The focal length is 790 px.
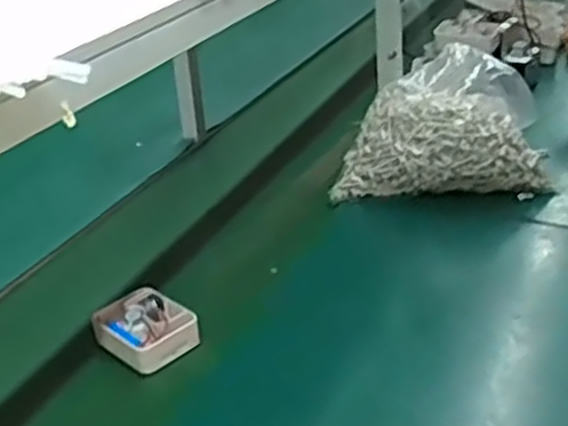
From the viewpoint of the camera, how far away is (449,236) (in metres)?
1.33

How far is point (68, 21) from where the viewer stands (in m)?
0.89

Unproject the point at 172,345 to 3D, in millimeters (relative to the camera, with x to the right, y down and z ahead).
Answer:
(-145, 171, 1023)

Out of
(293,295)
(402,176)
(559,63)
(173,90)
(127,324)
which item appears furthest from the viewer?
(559,63)

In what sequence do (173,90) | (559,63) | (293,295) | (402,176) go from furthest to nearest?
(559,63) > (173,90) > (402,176) > (293,295)

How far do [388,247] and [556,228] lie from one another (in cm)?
26.6

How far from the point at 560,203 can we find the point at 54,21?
855 mm

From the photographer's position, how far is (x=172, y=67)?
157.2 centimetres

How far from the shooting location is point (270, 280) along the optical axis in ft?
3.94

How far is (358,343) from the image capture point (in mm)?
1137

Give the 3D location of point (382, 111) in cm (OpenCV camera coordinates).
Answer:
(16.5, -17.0, 132.8)

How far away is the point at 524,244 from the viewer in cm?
130.3

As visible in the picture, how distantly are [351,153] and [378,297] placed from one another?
0.27 metres

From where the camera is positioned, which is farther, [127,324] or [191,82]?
[191,82]

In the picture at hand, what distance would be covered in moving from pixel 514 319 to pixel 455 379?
0.12m

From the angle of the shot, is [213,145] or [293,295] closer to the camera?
[293,295]

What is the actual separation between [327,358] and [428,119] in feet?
1.37

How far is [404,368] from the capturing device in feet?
3.60

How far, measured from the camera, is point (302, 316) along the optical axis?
46.02 inches

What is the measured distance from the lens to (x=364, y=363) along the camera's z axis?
3.681ft

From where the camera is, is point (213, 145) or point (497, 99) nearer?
point (497, 99)

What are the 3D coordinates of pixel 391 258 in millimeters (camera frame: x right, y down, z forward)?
(176, 75, 1313)

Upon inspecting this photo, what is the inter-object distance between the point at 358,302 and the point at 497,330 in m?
0.21
